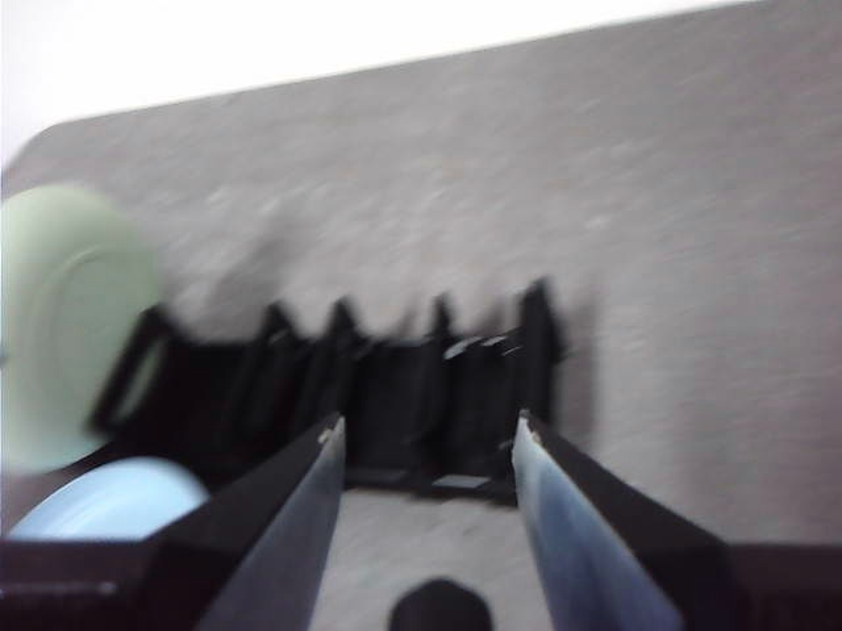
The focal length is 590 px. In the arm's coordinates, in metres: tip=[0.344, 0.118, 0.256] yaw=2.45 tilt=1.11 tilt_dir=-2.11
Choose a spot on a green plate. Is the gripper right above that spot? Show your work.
Green plate: at (61, 324)
Where the gripper would land: below the picture
Offset right in the picture ≈ -0.293 m
Offset up in the picture ≈ 0.187 m
Picture right, in the arm's axes = (cos(yaw), sin(yaw)) = (cos(2.45), sin(2.45)) = (-0.770, 0.638)
Picture up, in the arm's axes = (-sin(yaw), cos(yaw)) = (-0.638, -0.770)
Move = offset right * picture right + offset up * picture up = -0.293 * (-0.770, 0.638) + 0.187 * (-0.638, -0.770) = (0.106, -0.331) m
New position = tip + move = (0.344, 0.118) + (0.106, -0.331) = (0.450, -0.213) m
Length of the move = sqrt(0.106^2 + (-0.331)^2) = 0.348 m
Lined up (within 0.02 m)? 0.348 >= 0.02, so no
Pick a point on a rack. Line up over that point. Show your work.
Rack: at (394, 396)
Where the gripper would land: below the picture
Offset right in the picture ≈ -0.091 m
Offset up in the picture ≈ 0.162 m
Picture right, in the arm's axes = (cos(yaw), sin(yaw)) = (cos(2.45), sin(2.45)) = (-0.770, 0.638)
Picture up, in the arm's axes = (-sin(yaw), cos(yaw)) = (-0.638, -0.770)
Move = offset right * picture right + offset up * picture up = -0.091 * (-0.770, 0.638) + 0.162 * (-0.638, -0.770) = (-0.033, -0.183) m
New position = tip + move = (0.344, 0.118) + (-0.033, -0.183) = (0.311, -0.065) m
Length of the move = sqrt((-0.033)^2 + (-0.183)^2) = 0.186 m
Lined up before moving (within 0.02 m)? 0.186 >= 0.02, so no
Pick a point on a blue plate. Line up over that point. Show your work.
Blue plate: at (105, 500)
Where the gripper would land: below the picture
Offset right in the picture ≈ -0.317 m
Offset up in the picture ≈ 0.114 m
Picture right, in the arm's axes = (cos(yaw), sin(yaw)) = (cos(2.45), sin(2.45)) = (-0.770, 0.638)
Picture up, in the arm's axes = (-sin(yaw), cos(yaw)) = (-0.638, -0.770)
Move = offset right * picture right + offset up * picture up = -0.317 * (-0.770, 0.638) + 0.114 * (-0.638, -0.770) = (0.171, -0.290) m
New position = tip + move = (0.344, 0.118) + (0.171, -0.290) = (0.515, -0.172) m
Length of the move = sqrt(0.171^2 + (-0.290)^2) = 0.337 m
Lined up before moving (within 0.02 m)? 0.337 >= 0.02, so no
